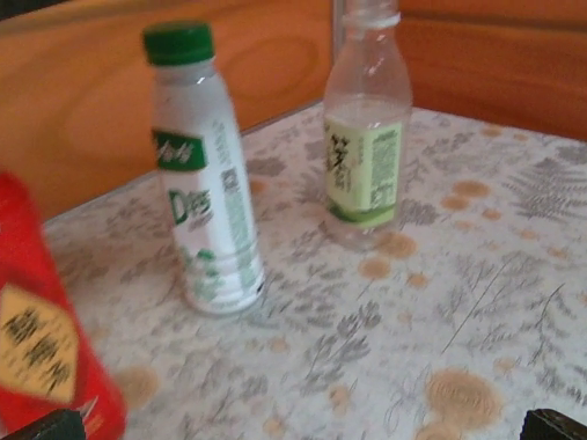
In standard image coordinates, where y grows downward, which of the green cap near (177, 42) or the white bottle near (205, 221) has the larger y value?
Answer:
the white bottle
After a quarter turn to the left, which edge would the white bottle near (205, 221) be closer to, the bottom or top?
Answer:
bottom
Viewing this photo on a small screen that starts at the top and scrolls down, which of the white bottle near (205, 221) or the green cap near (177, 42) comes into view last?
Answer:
the white bottle
